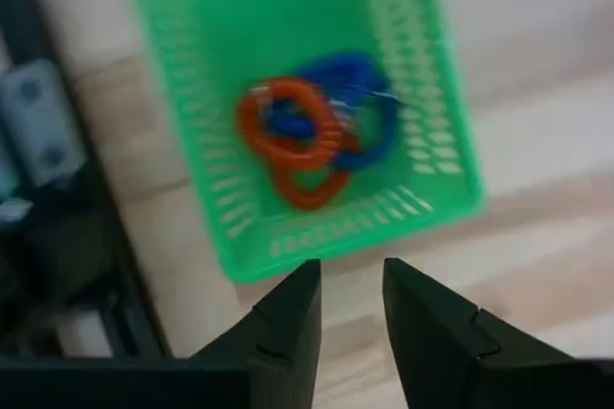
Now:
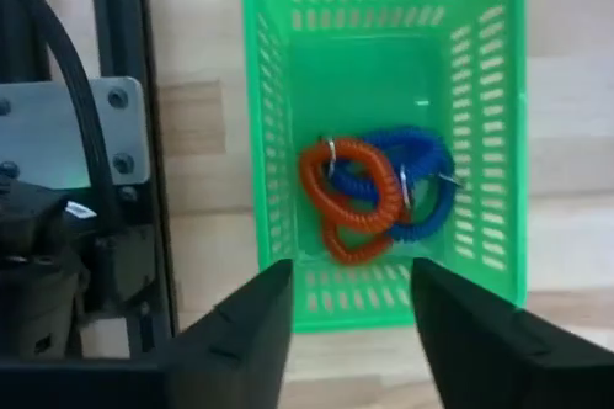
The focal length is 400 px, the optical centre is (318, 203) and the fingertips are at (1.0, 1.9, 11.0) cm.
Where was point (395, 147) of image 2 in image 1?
[328, 75]
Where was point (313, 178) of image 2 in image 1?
[252, 126]
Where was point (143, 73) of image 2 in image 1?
[51, 66]
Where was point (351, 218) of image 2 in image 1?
[300, 158]
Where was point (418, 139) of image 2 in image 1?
[351, 62]
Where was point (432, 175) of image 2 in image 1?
[371, 97]
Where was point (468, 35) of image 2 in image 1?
out of view
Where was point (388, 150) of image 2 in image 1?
[321, 81]
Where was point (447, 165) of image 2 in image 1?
[383, 81]
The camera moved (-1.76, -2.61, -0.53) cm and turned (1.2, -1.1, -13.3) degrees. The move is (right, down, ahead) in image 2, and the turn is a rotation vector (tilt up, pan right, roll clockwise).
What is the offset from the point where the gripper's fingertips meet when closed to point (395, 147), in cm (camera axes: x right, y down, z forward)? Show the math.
In image 1: (328, 75)
Lens distortion: small
Corrected for the turn = (328, 75) rotated by (-1.2, 1.1, 13.3) degrees = (364, 91)
Shift in y = 91 - 147 = -56 px
Pixels from centre = 91 - 203 = -112 px
Depth = (focal length · move down - pixels from centre · move ahead) / shift = (400 · (-2.61) - (-112) · (-0.53)) / (-56) = (-1044 - 59.36) / (-56) = -1103.36 / (-56) = 19.7 cm
Right of the camera = (x - centre x) · depth / focal length = (395 - 318) · 19.7 / 400 = 3.8 cm
Down from the camera = (y - centre y) · depth / focal length = (147 - 203) · 19.7 / 400 = -2.8 cm
From the fingertips = (right, down, depth) - fingertips = (3.8, -2.8, 19.7) - (1.0, 1.9, 11.0) = (2.8, -4.7, 8.7) cm
Between the fingers? no
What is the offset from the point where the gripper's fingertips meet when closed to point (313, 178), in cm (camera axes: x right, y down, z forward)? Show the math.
In image 1: (252, 126)
Lens distortion: small
Corrected for the turn = (252, 126) rotated by (-1.2, 1.1, 13.3) degrees = (278, 123)
Shift in y = 123 - 178 = -55 px
Pixels from centre = 123 - 203 = -80 px
Depth = (focal length · move down - pixels from centre · move ahead) / shift = (400 · (-2.61) - (-80) · (-0.53)) / (-55) = (-1044 - 42.4) / (-55) = -1086.4 / (-55) = 19.8 cm
Right of the camera = (x - centre x) · depth / focal length = (313 - 318) · 19.8 / 400 = -0.2 cm
Down from the camera = (y - centre y) · depth / focal length = (178 - 203) · 19.8 / 400 = -1.2 cm
From the fingertips = (right, down, depth) - fingertips = (-0.2, -1.2, 19.8) - (1.0, 1.9, 11.0) = (-1.2, -3.1, 8.8) cm
Between the fingers? no
